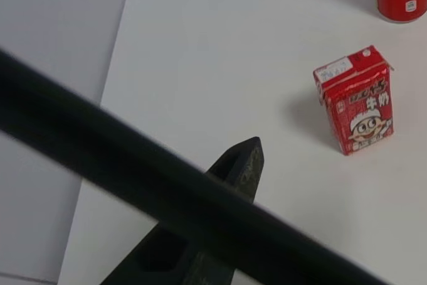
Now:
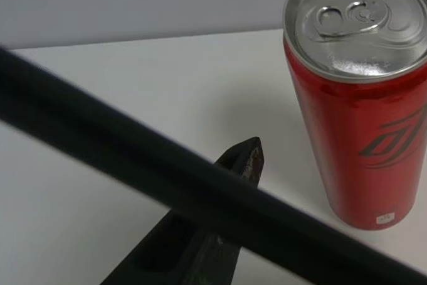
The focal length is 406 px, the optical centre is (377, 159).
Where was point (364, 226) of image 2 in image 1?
[397, 17]
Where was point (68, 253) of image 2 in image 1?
[224, 36]
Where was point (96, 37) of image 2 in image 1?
out of view
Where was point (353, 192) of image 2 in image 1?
out of view
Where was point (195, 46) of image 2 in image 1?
out of view
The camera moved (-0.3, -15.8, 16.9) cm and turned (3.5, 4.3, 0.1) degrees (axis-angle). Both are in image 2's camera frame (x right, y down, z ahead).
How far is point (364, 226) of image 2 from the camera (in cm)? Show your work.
In image 1: (397, 17)
Lens distortion: small
With the camera's turn undone = (397, 17) rotated by (-3.5, -4.3, -0.1) degrees = (366, 44)
Parallax in y = 44 - 226 = -182 px
Pixels from centre = 44 - 159 = -115 px
Depth = (focal length * move down - pixels from centre * move ahead) / parallax = (406 * (-15.8) - (-115) * 16.9) / (-182) = (-6414.8 - (-1943.5)) / (-182) = -4471.3 / (-182) = 24.6 cm
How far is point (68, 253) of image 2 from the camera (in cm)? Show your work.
In image 1: (224, 36)
Lens distortion: too large to triangulate
Depth by eye ~ 24.2 cm
